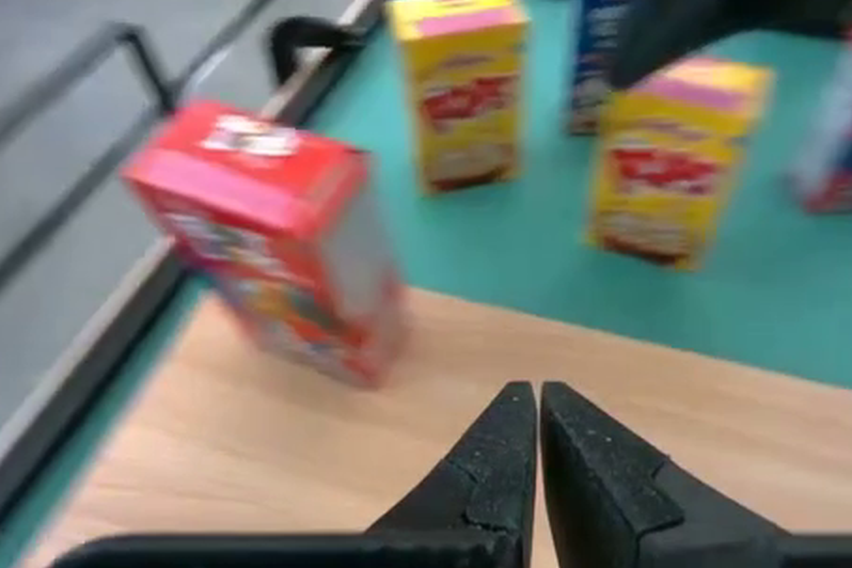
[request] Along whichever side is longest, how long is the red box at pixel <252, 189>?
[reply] Probably 13.7 cm.
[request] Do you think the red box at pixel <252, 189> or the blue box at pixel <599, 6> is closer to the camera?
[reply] The red box sits closer.
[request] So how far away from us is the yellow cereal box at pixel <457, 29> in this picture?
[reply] 33.1 cm.
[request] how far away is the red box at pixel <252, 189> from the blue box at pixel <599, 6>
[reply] 28.0 cm or so.
